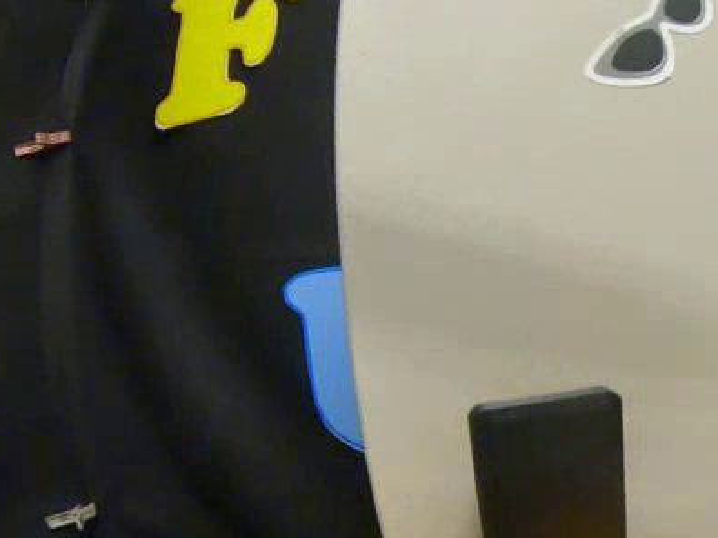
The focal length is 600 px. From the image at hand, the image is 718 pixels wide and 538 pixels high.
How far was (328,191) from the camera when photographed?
2.643 ft

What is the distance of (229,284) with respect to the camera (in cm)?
85.7

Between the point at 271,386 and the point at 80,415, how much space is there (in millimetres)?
404

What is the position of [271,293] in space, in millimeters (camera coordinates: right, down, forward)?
(-124, 36, 834)

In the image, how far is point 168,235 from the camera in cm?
89.5

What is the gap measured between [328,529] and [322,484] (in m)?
0.084

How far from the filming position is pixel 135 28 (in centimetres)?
93.7

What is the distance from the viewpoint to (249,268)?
846 millimetres

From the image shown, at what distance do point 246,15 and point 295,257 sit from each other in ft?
1.475

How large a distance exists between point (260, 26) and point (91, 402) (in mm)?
725

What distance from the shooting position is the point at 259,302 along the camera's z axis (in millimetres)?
841

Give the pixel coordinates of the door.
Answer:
[669,197]

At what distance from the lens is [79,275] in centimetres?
94.5

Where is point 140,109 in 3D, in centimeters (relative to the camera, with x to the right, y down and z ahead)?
(-38.2, -29.8, 91.9)

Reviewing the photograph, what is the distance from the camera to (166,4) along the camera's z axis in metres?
0.920
